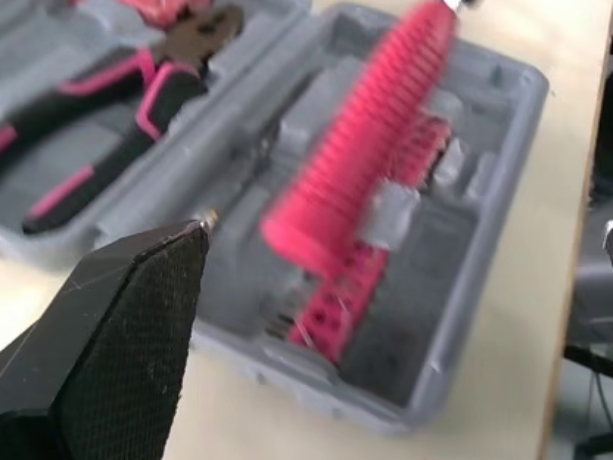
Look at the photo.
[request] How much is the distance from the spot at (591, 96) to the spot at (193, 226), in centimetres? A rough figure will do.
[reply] about 28cm
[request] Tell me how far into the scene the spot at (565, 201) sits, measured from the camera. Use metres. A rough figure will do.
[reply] about 0.26m
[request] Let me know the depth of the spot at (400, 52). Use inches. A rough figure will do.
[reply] about 7in
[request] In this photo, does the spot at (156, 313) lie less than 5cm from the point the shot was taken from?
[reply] nope
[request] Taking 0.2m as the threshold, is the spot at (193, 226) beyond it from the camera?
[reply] nope
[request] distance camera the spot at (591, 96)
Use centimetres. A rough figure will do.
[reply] about 31cm
